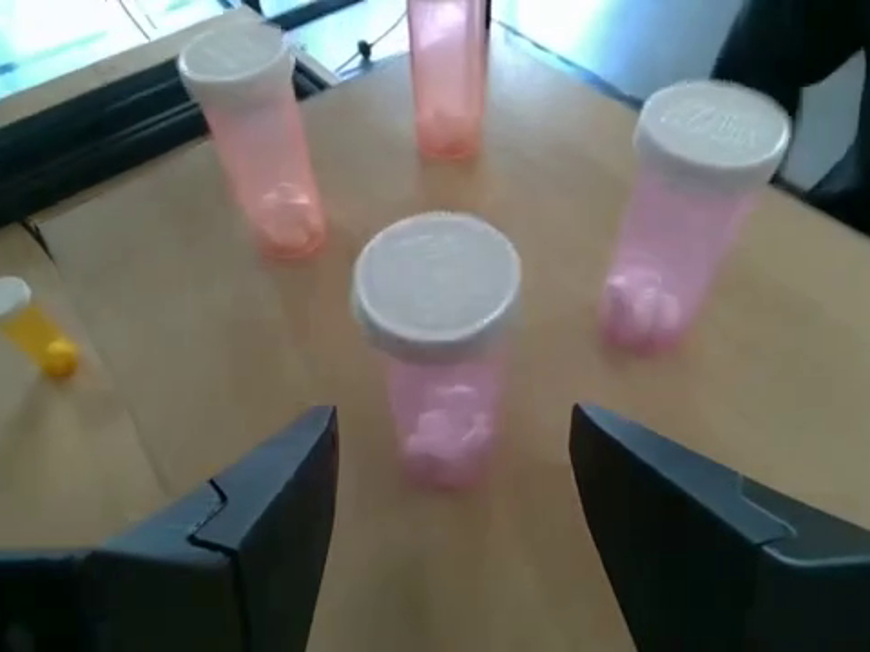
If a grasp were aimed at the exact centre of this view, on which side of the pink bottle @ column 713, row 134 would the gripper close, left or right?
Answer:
left
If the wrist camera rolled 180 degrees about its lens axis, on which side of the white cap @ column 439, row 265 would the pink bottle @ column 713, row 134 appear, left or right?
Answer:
left
